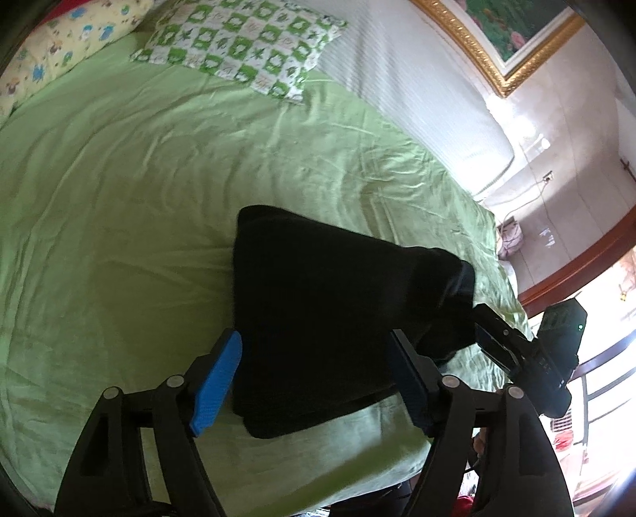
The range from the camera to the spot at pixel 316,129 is 40.9 centimetres.
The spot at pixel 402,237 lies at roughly 38.4 centimetres from the camera.
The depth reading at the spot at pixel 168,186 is 20.2 centimetres.
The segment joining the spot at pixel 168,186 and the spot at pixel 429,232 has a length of 44.5 centimetres.
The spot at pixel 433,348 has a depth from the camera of 20.4 centimetres.
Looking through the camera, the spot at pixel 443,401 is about 6.6 centimetres away.
